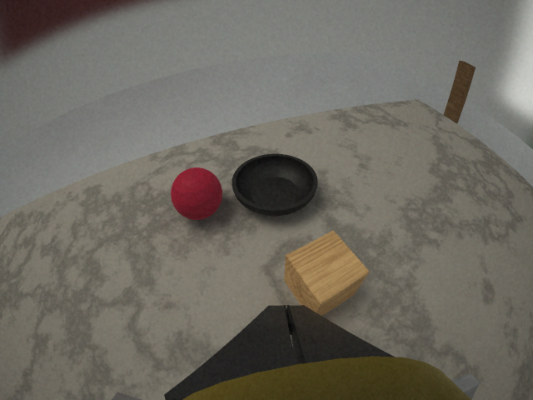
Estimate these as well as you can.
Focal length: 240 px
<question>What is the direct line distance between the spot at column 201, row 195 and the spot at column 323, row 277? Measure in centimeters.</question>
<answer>around 14cm</answer>
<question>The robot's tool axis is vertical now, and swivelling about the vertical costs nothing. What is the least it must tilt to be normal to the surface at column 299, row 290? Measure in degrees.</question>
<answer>around 90°</answer>
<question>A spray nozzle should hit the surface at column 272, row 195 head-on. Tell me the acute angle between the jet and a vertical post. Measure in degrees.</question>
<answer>around 0°</answer>
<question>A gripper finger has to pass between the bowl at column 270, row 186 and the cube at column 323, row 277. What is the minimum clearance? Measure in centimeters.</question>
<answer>around 5cm</answer>
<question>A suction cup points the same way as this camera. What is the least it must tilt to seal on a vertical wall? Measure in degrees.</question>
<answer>around 46°</answer>
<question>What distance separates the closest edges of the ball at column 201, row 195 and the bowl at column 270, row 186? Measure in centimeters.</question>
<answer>around 1cm</answer>
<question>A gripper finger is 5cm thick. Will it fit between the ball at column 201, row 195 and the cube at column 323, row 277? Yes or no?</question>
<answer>yes</answer>
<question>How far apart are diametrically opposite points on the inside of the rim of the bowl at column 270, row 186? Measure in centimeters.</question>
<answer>around 9cm</answer>
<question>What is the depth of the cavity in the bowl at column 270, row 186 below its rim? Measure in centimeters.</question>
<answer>around 2cm</answer>
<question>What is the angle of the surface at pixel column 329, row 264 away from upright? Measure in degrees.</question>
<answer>around 90°</answer>
